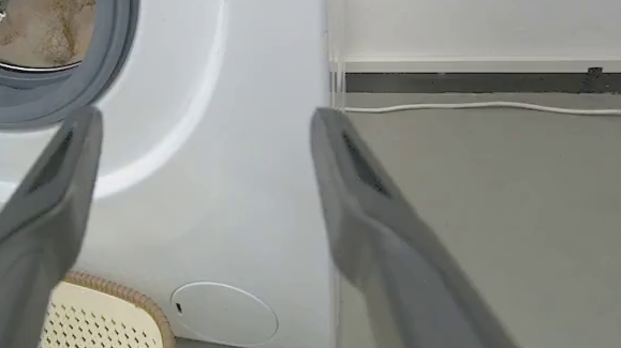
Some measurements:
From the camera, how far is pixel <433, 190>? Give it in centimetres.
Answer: 82.9
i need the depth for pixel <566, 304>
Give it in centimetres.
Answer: 69.3
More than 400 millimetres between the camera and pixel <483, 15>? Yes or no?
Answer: Yes
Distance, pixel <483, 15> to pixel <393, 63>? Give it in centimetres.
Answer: 16.0
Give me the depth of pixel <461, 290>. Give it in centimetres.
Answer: 8.0
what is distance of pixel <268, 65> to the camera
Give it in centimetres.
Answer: 35.5
